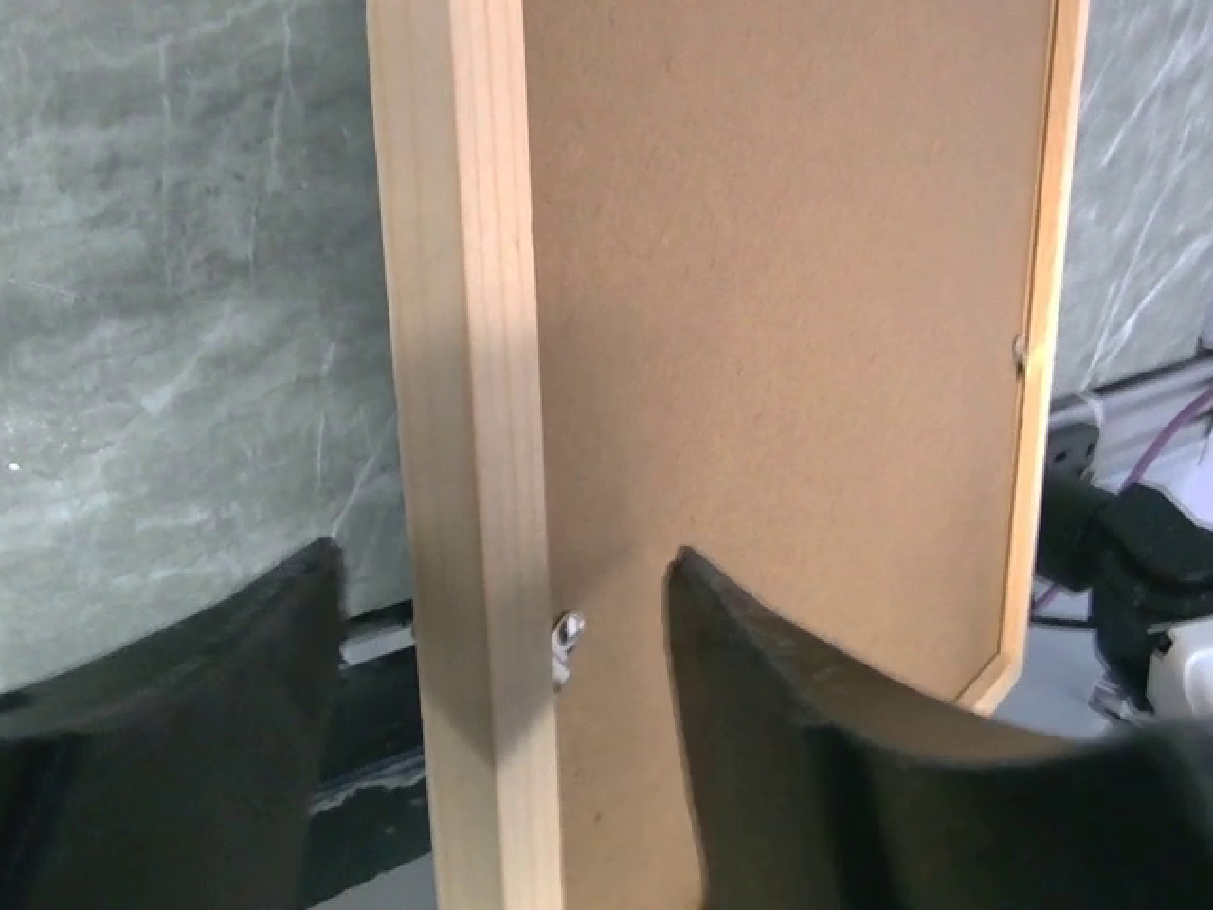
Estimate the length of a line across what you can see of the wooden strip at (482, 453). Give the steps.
Actual span ≈ 2.2 cm
Endpoints: (403, 458), (541, 450)
Apparent span = √((541 - 403)² + (458 - 450)²) = 138 px
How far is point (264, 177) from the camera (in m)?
0.235
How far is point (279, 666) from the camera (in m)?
0.109
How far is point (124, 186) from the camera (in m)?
0.218
